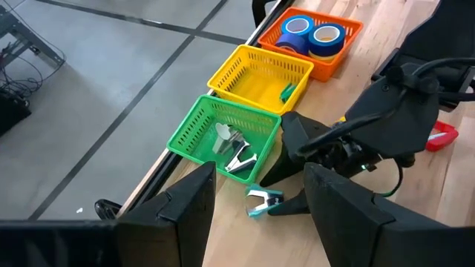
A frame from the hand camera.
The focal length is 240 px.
Q1. If you faced the camera, which of your ears, right or left, would be farther from the orange basket at 323,67?
A: left
B: right
A1. B

Q2. Suppose someone pokes the tape roll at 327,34 so it slides left in the picture; does it go toward the centre or away from the centre of the frame?
A: away from the centre
B: toward the centre
A2. B

